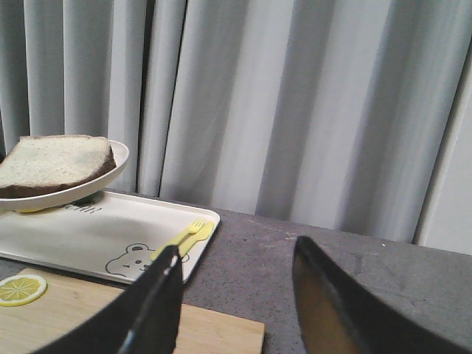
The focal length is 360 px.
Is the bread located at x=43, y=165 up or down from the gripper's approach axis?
Down

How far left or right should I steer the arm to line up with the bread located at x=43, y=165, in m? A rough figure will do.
Left: 0.25 m

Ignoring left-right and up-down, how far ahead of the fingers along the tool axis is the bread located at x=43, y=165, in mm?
334 mm

